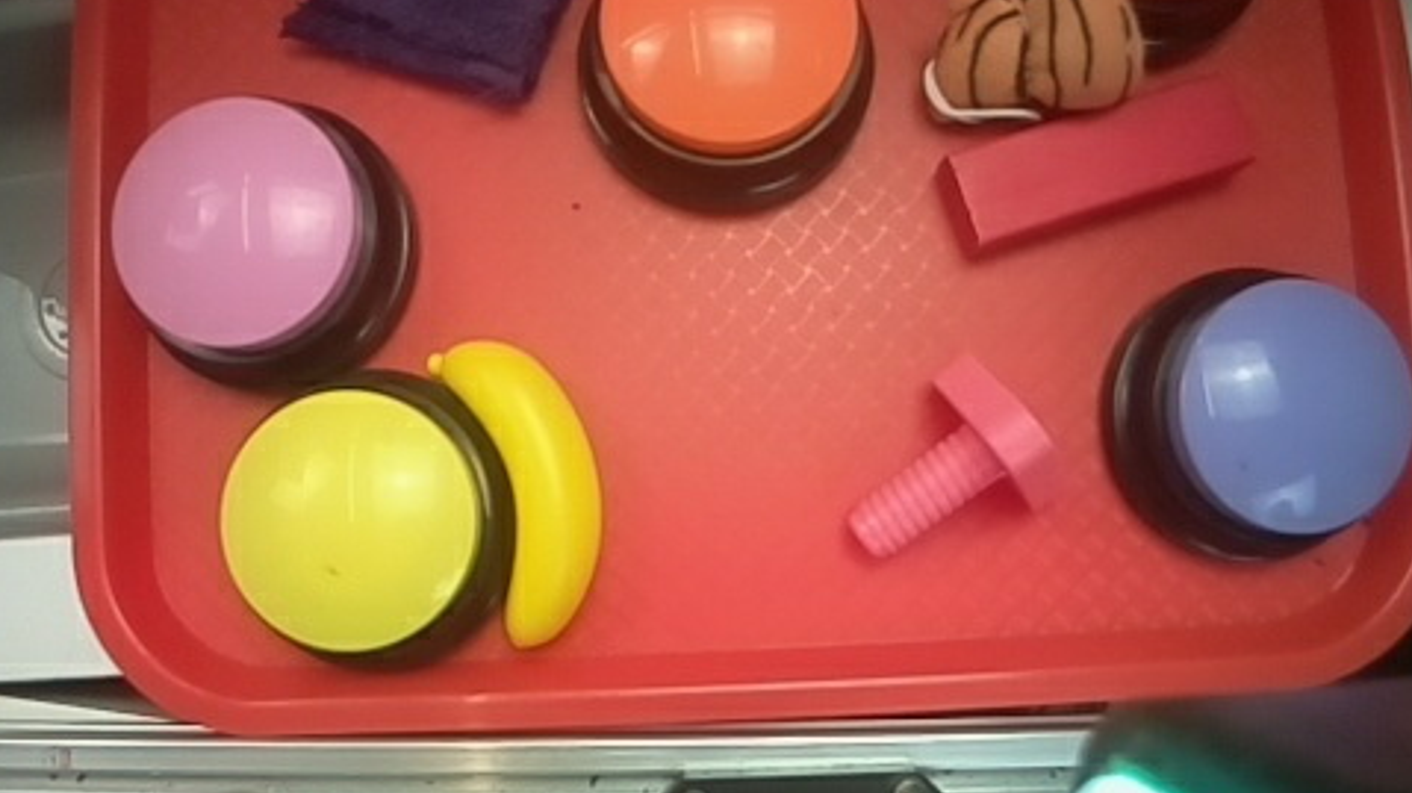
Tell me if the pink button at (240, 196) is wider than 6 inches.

no

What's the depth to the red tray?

~11.5 inches

